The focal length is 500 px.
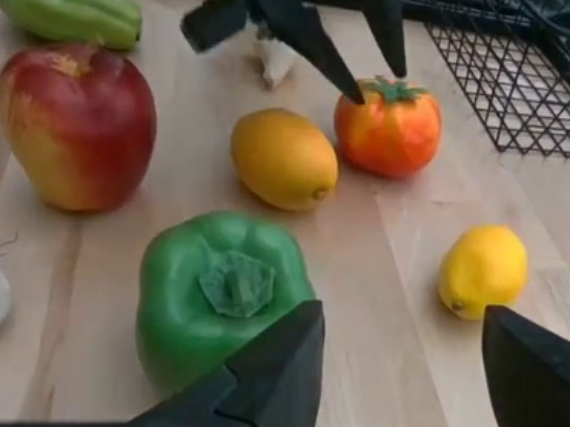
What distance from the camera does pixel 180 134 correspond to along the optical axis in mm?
373

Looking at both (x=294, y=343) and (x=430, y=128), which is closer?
(x=294, y=343)

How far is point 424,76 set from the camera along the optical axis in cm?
50.4

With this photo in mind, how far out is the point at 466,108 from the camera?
47.6cm

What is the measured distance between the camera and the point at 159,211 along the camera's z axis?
1.050 feet

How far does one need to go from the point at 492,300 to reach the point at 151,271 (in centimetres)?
18.7

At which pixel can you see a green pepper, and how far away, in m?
(218,295), 0.198 m

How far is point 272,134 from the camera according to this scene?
1.020 ft

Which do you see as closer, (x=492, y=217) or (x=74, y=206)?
(x=74, y=206)

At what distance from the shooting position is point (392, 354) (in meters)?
0.273

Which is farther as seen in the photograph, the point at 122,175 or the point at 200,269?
the point at 122,175

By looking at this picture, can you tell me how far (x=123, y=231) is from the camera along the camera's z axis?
30.5 cm

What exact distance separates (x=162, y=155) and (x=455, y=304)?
0.217m

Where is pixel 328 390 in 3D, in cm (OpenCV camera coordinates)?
(2.3, 9.2, 25.3)

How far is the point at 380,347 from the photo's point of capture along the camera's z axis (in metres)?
0.274

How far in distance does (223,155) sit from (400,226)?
135 mm

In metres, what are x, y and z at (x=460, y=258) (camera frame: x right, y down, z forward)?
(0.104, 0.027, 0.284)

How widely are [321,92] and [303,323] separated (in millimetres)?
378
